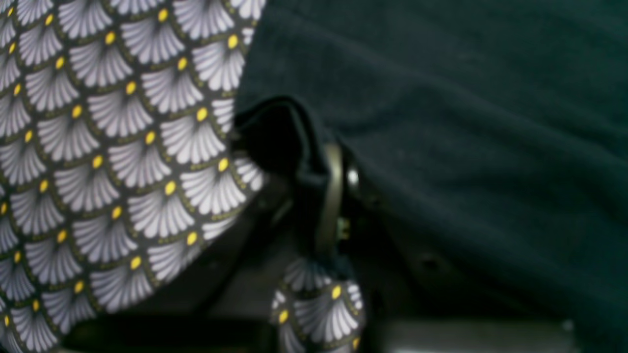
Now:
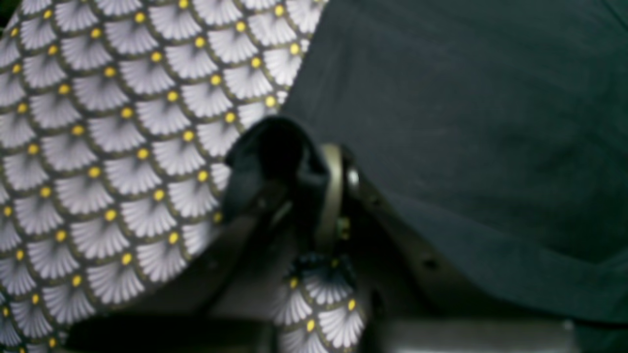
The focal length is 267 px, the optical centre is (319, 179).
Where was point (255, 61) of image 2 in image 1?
out of view
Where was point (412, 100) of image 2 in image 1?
out of view
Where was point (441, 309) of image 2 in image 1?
on the gripper
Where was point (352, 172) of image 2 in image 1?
on the gripper
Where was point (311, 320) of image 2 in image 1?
hidden
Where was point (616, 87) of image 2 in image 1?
out of view
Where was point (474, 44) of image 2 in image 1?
out of view
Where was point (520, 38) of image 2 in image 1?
out of view
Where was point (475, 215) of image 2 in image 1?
[546, 39]
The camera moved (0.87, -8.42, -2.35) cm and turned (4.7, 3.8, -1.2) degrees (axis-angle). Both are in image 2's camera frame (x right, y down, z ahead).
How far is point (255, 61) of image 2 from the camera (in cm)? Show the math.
In image 1: out of view, so can't triangulate
Estimated depth ≈ 17.3 cm
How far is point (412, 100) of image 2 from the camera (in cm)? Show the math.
In image 1: out of view, so can't triangulate
Estimated depth ≈ 18.0 cm
